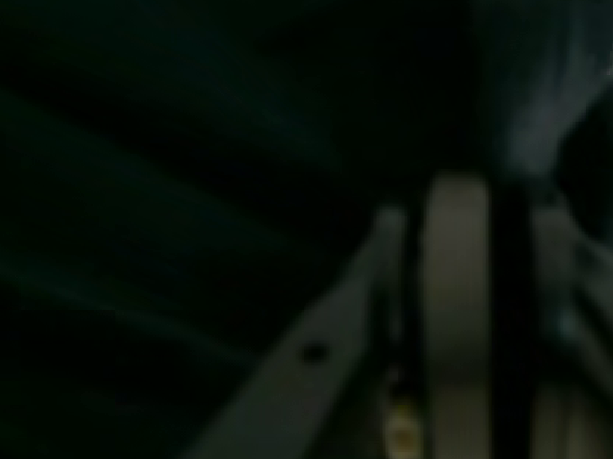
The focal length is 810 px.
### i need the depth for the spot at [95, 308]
18.6 centimeters

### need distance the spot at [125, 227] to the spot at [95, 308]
1.8 centimeters

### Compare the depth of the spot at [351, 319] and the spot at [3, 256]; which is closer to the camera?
the spot at [351, 319]

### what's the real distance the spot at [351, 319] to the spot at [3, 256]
11.9 centimeters

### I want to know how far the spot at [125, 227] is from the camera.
18.5 centimeters

